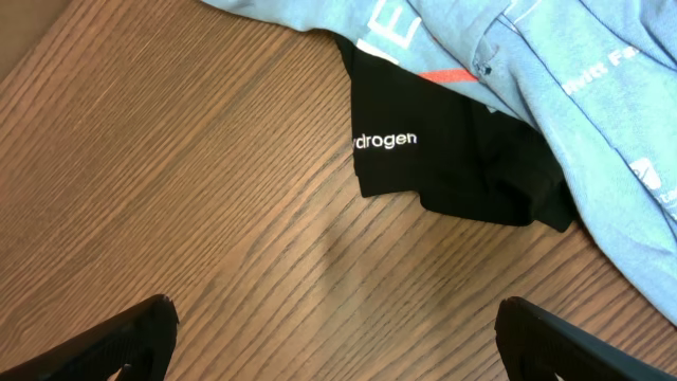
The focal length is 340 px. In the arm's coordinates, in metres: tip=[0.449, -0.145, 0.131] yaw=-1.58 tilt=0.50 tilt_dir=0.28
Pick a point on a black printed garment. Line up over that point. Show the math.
Black printed garment: at (444, 159)
Spot straight below the gripper: (367, 250)
Gap right in the image ≈ 0.048 m
Gap up in the image ≈ 0.059 m
Image right, in the arm's axes = (cos(yaw), sin(yaw)) = (cos(-1.58), sin(-1.58)) = (-0.009, -1.000)
Image up, in the arm's axes = (-sin(yaw), cos(yaw)) = (1.000, -0.009)
Move = gap right × image right + gap up × image up = 0.048 × (-0.009, -1.000) + 0.059 × (1.000, -0.009) = (0.059, -0.049) m
New position = tip + move = (0.449, -0.145) + (0.059, -0.049) = (0.508, -0.194) m
Distance to move = √(0.059² + (-0.049)²) = 0.077 m
Lined up before moving (within 0.02 m)? 0.077 ≥ 0.02, so no
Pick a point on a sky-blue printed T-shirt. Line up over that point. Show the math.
Sky-blue printed T-shirt: at (592, 95)
Spot straight below the gripper: (367, 250)
Gap right in the image ≈ 0.125 m
Gap up in the image ≈ 0.091 m
Image right, in the arm's axes = (cos(yaw), sin(yaw)) = (cos(-1.58), sin(-1.58)) = (-0.009, -1.000)
Image up, in the arm's axes = (-sin(yaw), cos(yaw)) = (1.000, -0.009)
Move = gap right × image right + gap up × image up = 0.125 × (-0.009, -1.000) + 0.091 × (1.000, -0.009) = (0.090, -0.126) m
New position = tip + move = (0.449, -0.145) + (0.090, -0.126) = (0.539, -0.271) m
Distance to move = √(0.090² + (-0.126)²) = 0.155 m
Lined up before moving (within 0.02 m)? 0.155 ≥ 0.02, so no
